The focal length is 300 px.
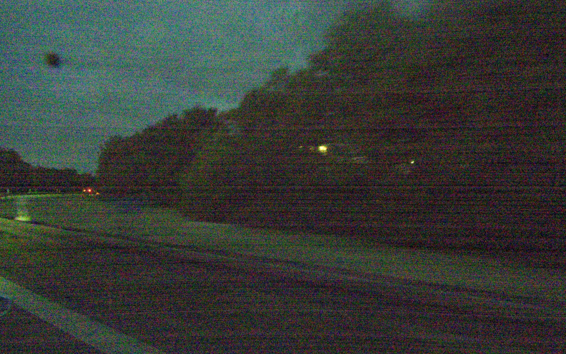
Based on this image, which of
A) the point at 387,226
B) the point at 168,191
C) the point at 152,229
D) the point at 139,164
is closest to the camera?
the point at 152,229

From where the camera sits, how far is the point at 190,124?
36200 mm

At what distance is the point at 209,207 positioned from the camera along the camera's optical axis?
65.7 feet

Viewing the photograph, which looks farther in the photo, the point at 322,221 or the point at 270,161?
the point at 270,161

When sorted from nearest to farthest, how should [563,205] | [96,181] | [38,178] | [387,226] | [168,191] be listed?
[563,205], [387,226], [168,191], [96,181], [38,178]

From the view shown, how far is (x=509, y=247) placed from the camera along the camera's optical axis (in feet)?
36.0

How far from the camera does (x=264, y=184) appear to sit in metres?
21.1

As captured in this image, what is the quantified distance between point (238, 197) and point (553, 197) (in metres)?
16.5

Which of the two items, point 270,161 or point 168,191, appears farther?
point 168,191

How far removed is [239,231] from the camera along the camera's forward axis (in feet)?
46.1

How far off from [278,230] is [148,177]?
2758cm

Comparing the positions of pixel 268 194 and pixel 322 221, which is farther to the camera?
pixel 268 194

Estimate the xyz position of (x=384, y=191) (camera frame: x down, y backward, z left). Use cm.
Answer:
(57, -1220, -410)

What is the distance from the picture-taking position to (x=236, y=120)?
2326 cm

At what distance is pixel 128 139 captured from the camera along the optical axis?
5530cm

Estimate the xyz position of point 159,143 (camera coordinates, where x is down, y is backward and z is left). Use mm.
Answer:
(-4502, -41715, 17268)

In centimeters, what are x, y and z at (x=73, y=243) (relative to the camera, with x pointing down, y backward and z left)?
(112, -520, 368)

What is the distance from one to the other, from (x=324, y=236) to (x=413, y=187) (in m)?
4.90

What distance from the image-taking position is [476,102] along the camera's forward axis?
1054 centimetres

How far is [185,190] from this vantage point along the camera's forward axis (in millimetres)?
28977

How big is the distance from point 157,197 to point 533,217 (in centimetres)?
3817

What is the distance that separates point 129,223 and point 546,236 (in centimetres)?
1644

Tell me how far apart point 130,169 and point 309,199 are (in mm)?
32247
